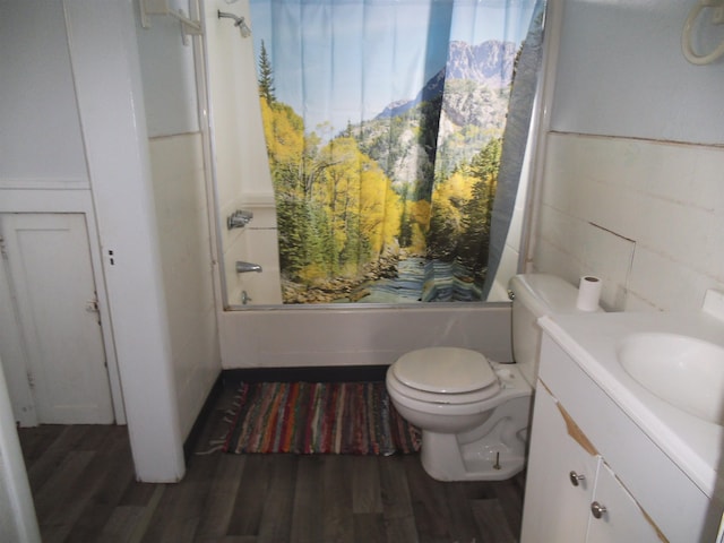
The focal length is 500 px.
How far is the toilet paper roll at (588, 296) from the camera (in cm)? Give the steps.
Opposite edges: (590, 275), (586, 311)
Physical span: about 11.5 cm
Span in pixels = sqrt((590 - 586)^2 + (311 - 275)^2) = 36 px
Distance = focal length * physical span / span in pixels = 500 * 11.5 / 36 = 159.7 cm
